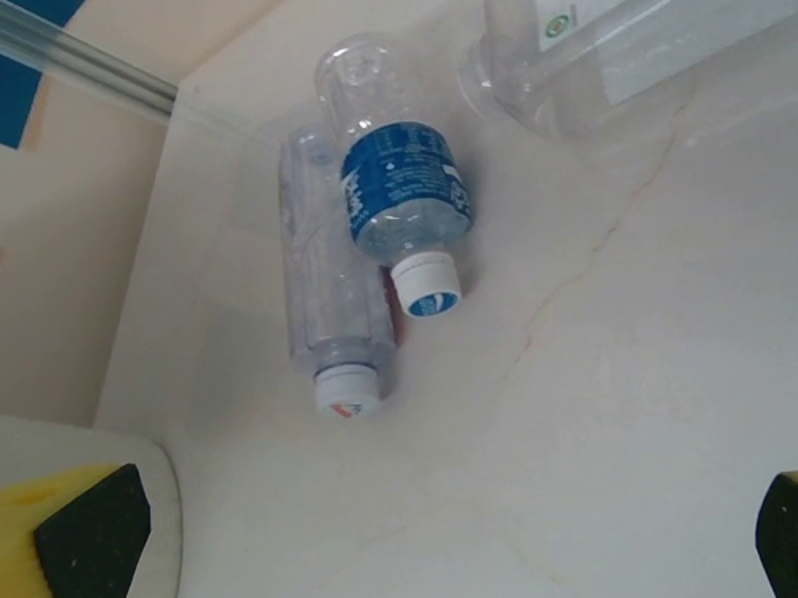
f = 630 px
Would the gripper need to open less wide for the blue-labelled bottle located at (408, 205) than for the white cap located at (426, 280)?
no
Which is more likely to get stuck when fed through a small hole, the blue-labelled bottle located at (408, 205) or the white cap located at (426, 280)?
the blue-labelled bottle
